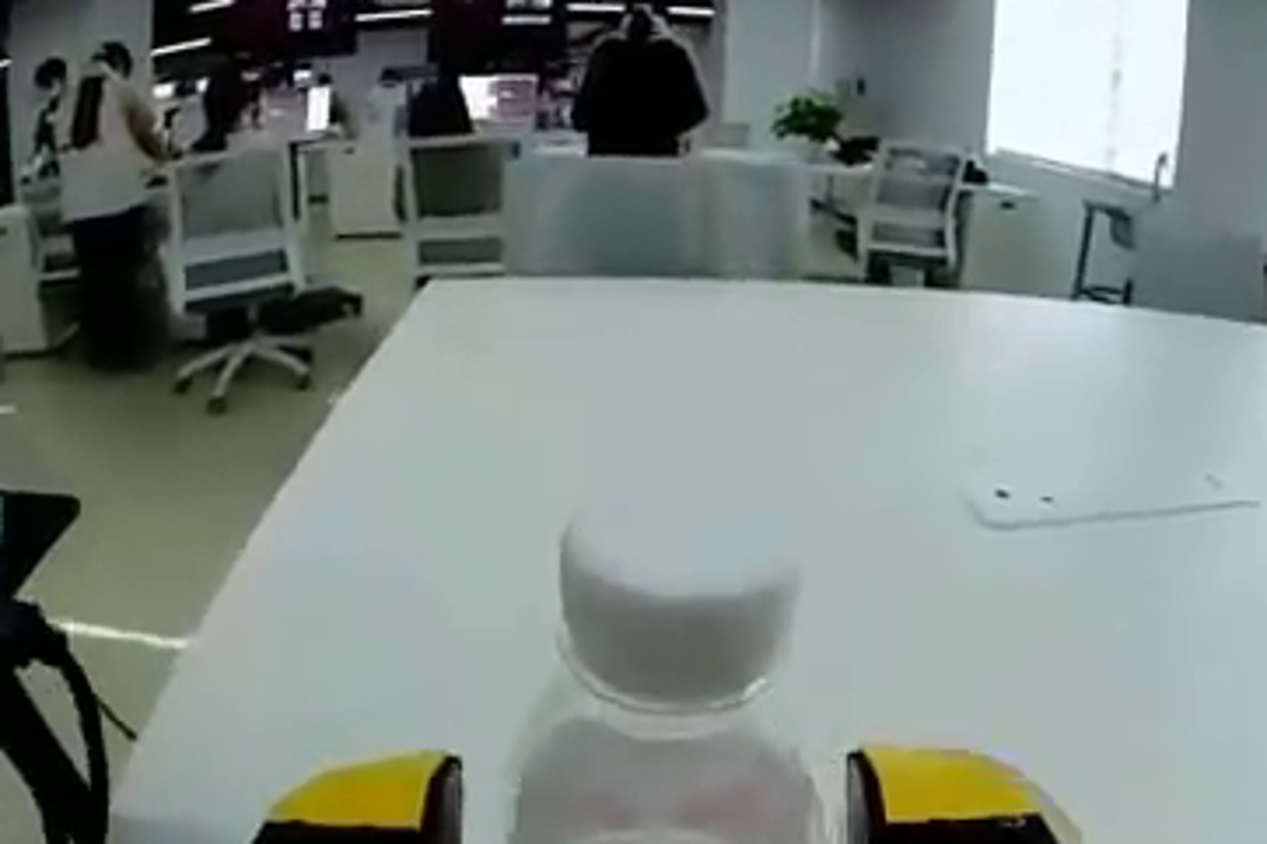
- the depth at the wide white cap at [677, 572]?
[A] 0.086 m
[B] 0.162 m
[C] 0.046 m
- [A]
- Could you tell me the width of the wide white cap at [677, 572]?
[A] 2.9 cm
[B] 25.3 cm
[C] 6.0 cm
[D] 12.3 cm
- [A]
